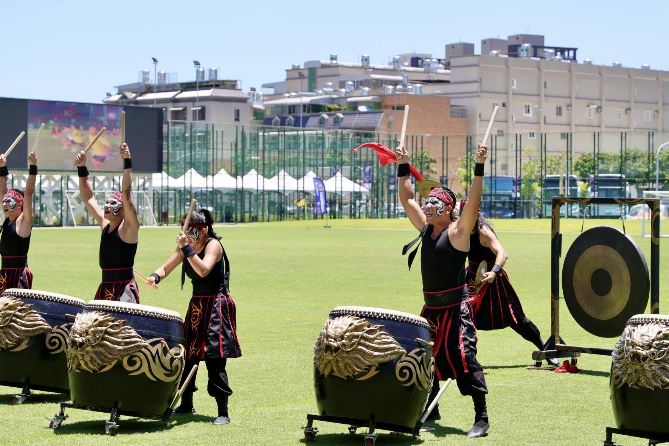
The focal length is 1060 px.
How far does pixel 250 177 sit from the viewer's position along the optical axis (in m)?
74.9

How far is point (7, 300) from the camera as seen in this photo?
9.35 m

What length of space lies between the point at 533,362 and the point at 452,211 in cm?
425

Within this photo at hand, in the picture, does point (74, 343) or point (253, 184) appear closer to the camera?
point (74, 343)

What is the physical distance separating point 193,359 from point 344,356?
1696mm

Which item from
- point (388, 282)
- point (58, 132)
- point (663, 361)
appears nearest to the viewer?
point (663, 361)

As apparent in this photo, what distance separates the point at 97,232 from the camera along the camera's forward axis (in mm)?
51302

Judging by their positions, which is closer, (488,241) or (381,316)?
(381,316)

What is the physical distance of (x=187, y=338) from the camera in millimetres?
9105

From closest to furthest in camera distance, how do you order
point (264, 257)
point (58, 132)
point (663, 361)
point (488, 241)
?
point (663, 361)
point (488, 241)
point (264, 257)
point (58, 132)

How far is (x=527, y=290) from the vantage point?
21.8 metres

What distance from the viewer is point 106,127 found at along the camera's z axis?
6032 centimetres

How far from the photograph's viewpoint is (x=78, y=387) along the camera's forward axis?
842cm

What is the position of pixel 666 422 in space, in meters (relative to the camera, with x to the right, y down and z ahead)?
(2.39, 1.44, 7.66)

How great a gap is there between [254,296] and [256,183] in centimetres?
5446

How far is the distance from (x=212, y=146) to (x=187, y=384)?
69381 mm

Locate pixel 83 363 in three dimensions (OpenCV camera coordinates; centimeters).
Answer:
(-197, 110, 831)

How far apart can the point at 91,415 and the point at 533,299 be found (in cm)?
1235

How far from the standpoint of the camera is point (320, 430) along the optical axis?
28.5 ft

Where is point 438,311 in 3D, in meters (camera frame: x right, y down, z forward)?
(0.86, 0.73, 8.73)

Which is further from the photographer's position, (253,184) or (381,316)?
(253,184)

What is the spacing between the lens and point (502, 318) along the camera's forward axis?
12.2 meters

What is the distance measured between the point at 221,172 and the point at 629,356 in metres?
65.8
